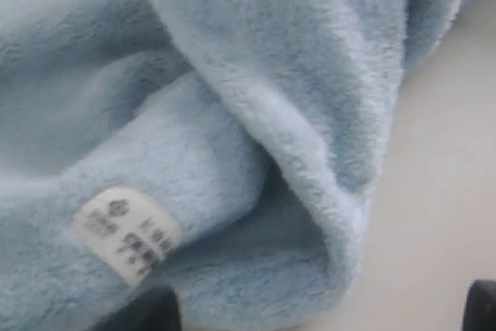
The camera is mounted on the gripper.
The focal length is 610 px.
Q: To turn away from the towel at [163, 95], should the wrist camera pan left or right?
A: right
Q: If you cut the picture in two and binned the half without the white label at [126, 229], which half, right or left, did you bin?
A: right
